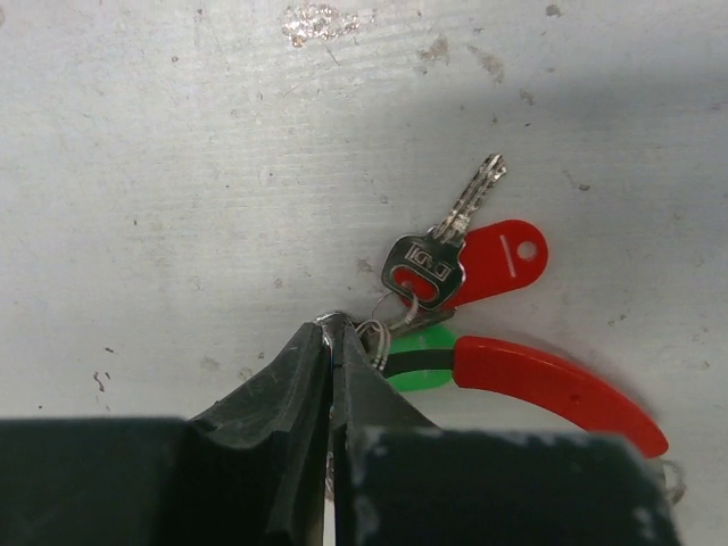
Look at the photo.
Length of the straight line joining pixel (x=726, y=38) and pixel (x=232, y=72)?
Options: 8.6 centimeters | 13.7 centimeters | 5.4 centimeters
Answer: 13.7 centimeters
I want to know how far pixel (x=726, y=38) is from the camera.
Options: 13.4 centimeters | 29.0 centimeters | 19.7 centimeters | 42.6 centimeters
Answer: 13.4 centimeters
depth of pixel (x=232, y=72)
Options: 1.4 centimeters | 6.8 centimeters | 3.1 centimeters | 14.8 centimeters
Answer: 14.8 centimeters
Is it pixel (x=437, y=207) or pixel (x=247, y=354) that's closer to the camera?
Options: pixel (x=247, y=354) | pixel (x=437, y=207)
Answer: pixel (x=437, y=207)
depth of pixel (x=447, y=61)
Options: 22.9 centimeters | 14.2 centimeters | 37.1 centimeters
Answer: 14.2 centimeters
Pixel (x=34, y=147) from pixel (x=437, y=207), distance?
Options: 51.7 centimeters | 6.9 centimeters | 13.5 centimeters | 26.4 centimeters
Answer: 13.5 centimeters
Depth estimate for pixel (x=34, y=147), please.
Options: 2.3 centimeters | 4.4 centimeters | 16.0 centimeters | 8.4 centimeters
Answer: 16.0 centimeters
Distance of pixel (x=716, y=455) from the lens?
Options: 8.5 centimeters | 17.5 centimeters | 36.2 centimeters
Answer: 17.5 centimeters
